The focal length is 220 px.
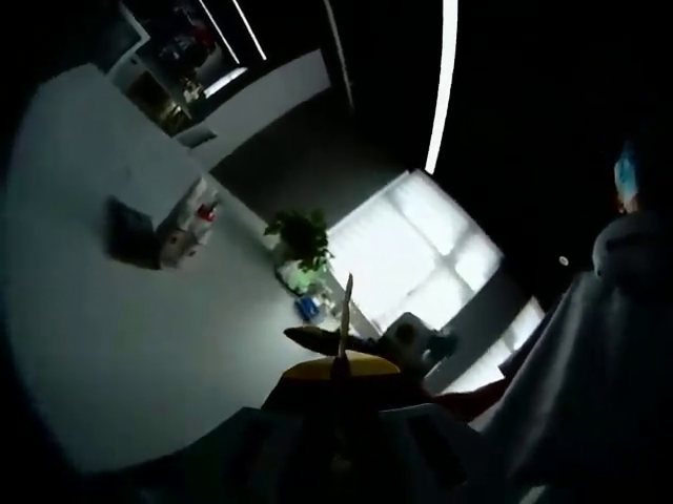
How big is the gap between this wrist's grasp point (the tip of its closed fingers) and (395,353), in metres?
0.156

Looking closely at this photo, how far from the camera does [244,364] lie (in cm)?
37.3

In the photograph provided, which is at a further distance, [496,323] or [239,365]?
[496,323]

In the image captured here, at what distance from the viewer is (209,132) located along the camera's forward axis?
1399 millimetres

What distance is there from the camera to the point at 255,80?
6.524 ft

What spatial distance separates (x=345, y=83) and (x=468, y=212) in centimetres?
249.8

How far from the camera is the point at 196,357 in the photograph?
0.274m

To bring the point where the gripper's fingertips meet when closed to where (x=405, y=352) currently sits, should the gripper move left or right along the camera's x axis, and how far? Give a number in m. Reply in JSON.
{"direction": "right", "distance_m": 0.079}

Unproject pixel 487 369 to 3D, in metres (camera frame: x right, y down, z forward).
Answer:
(1.764, 1.416, 1.972)

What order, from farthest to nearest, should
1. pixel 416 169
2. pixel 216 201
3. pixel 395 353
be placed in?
pixel 416 169 > pixel 216 201 > pixel 395 353

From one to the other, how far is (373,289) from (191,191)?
7.743ft

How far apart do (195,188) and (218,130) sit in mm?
2669

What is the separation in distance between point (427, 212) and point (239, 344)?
8.957 feet

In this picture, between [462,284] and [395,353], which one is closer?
[395,353]

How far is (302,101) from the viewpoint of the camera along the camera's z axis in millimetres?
2606

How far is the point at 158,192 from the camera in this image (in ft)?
1.468

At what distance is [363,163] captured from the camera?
296.8 centimetres

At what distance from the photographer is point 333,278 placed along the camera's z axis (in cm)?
259.5

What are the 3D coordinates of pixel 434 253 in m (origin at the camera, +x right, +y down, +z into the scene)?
(1.134, 0.027, 2.523)

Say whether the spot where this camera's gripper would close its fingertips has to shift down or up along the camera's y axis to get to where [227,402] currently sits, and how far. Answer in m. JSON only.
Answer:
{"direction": "down", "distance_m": 0.189}

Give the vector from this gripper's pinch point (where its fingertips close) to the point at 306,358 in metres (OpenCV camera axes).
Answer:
(-0.107, 0.295, 0.530)

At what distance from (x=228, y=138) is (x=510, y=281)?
408.9cm

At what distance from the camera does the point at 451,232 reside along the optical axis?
255.3 centimetres

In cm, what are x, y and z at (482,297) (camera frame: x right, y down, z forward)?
(169.5, 55.5, 224.6)

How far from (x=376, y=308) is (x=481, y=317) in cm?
128.9

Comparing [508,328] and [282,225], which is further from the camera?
[508,328]

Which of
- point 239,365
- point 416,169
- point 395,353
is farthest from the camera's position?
point 416,169
